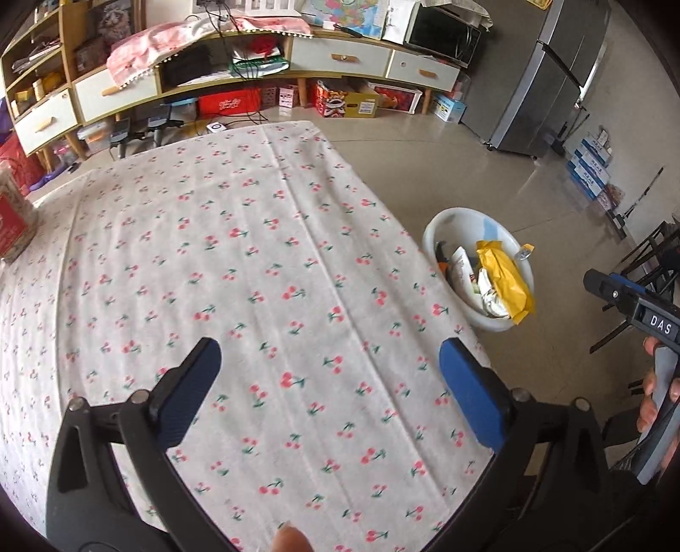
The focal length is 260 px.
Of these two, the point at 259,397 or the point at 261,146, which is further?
the point at 261,146

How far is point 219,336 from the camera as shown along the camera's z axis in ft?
0.635

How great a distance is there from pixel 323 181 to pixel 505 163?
1.494 meters

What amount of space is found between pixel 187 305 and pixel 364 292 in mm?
158

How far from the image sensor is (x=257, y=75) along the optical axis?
2.633 ft

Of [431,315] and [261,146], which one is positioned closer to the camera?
[431,315]

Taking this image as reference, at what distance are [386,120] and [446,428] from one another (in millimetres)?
1325

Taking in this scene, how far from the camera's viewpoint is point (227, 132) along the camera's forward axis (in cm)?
34.4

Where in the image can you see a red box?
[11,221]

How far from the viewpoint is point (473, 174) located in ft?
3.371

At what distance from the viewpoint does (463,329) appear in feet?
0.766

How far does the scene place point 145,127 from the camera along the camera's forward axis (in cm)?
75.1

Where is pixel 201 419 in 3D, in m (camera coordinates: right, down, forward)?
(-0.096, 0.115, 0.155)

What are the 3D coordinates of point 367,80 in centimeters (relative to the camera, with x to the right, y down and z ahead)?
(19.5, -94.6, 107.4)

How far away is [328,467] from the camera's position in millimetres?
150

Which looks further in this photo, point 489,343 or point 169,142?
point 169,142

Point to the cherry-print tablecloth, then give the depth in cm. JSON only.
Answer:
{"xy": [238, 272], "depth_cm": 22.8}

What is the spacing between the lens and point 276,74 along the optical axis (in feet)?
2.779

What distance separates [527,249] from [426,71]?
48.60 inches
